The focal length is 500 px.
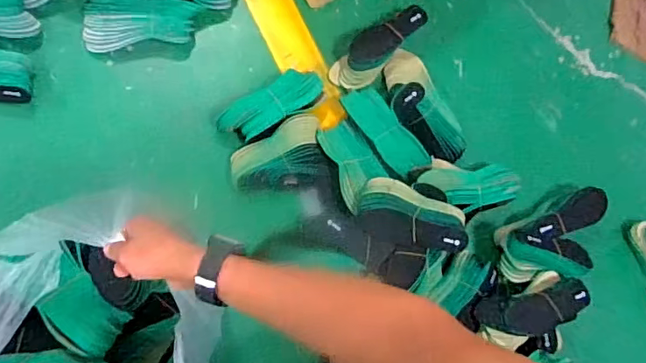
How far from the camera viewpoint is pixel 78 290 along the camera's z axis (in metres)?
0.801

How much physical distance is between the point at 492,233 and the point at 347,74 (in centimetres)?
59.3

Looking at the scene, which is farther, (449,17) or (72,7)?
(449,17)

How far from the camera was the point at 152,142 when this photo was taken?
4.302 ft

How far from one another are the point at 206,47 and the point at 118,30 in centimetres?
23.4

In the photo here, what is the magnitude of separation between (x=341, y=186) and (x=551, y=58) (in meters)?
0.870

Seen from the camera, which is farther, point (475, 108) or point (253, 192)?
point (475, 108)

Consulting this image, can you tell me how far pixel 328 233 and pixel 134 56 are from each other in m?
0.709

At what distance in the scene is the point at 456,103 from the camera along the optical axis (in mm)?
1690

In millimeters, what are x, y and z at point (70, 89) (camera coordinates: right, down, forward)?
(-667, -243, 1292)

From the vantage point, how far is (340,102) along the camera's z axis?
1391mm

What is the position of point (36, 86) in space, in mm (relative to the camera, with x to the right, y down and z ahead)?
(-745, -248, 1268)

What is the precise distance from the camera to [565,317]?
1250 millimetres

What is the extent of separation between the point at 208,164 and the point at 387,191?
47.3 centimetres

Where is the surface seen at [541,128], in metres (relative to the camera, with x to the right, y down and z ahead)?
(0.687, -0.170, 1.609)

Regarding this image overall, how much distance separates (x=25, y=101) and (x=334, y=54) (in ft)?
2.744

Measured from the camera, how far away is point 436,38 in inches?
66.70

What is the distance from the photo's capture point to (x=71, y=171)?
1273mm

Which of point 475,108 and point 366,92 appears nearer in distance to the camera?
point 366,92

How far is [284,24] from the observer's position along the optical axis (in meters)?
1.457

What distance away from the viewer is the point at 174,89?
4.394 ft
